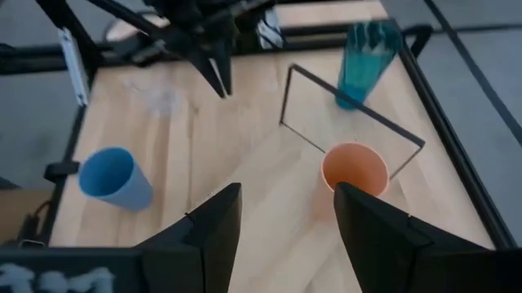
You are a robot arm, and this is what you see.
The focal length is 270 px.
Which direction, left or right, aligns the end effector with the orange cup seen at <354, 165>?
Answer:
right
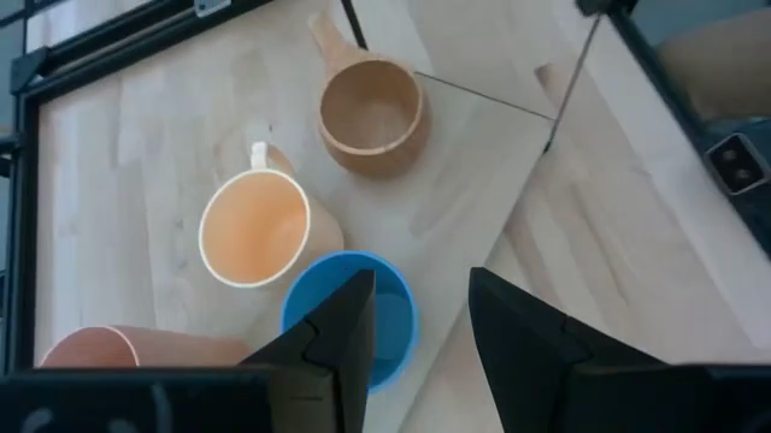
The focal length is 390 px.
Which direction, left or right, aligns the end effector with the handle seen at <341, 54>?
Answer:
left
